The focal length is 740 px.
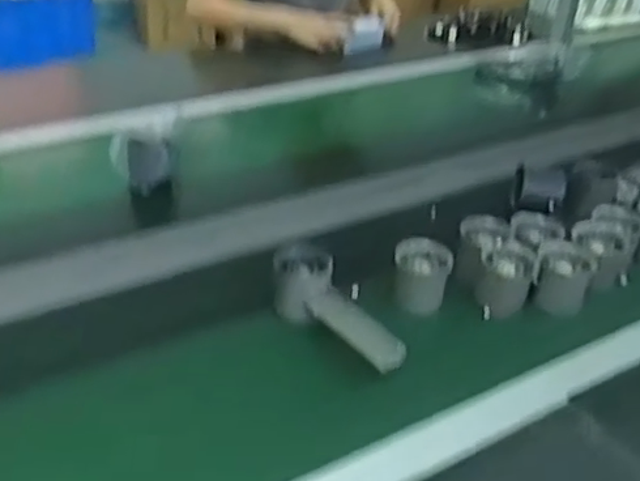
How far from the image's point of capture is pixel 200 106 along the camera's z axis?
3.596ft

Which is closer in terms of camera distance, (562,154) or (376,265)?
(376,265)

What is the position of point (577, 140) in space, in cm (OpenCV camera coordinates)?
(35.9, -13.9, 103.8)

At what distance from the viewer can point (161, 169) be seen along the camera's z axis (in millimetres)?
896

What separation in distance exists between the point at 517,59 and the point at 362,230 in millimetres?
770

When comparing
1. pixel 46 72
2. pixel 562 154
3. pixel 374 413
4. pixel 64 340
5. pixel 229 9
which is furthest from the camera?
pixel 46 72

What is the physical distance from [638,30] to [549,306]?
3.729 ft

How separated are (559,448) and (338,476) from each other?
0.518 feet

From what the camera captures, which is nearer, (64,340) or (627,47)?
(64,340)

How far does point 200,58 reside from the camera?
1545 mm

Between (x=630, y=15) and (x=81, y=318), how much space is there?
1431 mm

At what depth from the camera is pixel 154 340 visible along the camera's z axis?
71.3 centimetres

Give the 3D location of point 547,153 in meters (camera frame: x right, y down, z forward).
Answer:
(0.304, -0.116, 0.992)

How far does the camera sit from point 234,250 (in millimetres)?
840

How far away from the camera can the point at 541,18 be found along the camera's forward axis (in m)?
1.659

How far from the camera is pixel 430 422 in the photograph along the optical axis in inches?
23.20

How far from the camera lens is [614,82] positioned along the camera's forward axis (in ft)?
5.668

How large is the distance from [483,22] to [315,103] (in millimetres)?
411

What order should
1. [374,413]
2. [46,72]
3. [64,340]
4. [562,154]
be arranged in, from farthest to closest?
1. [46,72]
2. [562,154]
3. [64,340]
4. [374,413]

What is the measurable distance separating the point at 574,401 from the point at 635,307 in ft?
0.448

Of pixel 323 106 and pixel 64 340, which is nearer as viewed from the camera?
pixel 64 340

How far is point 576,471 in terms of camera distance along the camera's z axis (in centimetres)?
49.3

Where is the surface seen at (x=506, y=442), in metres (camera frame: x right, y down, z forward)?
(0.137, 0.149, 0.549)
